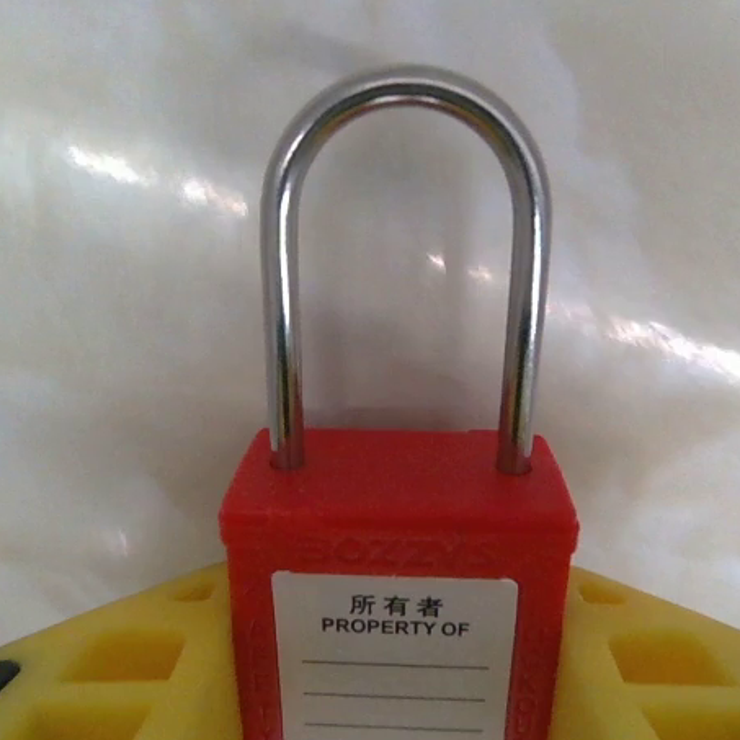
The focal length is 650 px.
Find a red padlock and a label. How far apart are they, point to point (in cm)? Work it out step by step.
Red padlock: at (397, 559), depth: about 7.0 cm
Label: at (394, 662), depth: about 7.5 cm
Difference across the image: about 1.4 cm
Depth difference = 7.5 - 7.0 = 0.5 cm
Straight-line distance = sqrt(difference across the image^2 + depth difference^2) = sqrt(1.4^2 + 0.5^2) = 1.5 cm
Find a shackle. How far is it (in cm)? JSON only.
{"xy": [402, 85], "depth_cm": 6.5}
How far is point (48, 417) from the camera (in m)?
0.088
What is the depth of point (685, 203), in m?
0.087
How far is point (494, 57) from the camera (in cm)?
7.9
